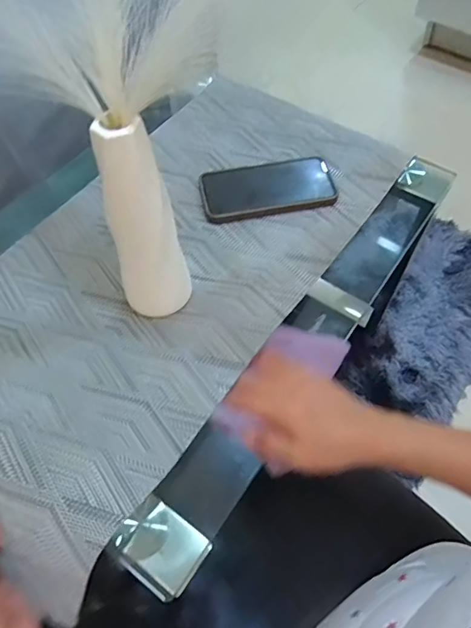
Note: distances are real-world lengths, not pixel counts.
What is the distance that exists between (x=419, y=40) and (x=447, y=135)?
28.2 cm

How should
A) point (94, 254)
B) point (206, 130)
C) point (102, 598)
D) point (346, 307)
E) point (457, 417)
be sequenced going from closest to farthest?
point (102, 598), point (94, 254), point (206, 130), point (457, 417), point (346, 307)

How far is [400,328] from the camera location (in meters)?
0.875

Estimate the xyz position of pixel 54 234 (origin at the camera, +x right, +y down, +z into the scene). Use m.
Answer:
(-0.219, -0.096, 0.562)

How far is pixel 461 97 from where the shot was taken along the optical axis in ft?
4.378

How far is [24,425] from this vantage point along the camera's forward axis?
421 millimetres

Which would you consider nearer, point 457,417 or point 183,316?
point 183,316

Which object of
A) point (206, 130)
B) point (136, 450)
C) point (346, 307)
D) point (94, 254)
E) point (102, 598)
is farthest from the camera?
point (346, 307)

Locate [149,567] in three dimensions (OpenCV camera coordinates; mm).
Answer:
(-72, 212, 387)

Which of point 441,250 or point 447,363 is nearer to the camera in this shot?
point 447,363

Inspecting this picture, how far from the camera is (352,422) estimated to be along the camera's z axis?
39.9cm

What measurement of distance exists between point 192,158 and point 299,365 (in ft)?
1.104

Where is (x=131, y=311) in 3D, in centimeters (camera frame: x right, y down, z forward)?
(-11.1, -0.2, 49.8)

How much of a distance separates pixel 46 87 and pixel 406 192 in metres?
0.458

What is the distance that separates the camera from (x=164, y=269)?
0.440 m

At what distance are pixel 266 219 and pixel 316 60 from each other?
4.245 feet

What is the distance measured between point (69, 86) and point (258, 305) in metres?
0.262

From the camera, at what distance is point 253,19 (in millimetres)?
1602

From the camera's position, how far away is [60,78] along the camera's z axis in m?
0.324

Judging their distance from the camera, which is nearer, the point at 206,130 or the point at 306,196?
the point at 306,196

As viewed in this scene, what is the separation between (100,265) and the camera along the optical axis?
533 millimetres

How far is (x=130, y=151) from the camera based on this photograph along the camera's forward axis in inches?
13.76

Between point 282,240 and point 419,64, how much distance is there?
116.3 centimetres
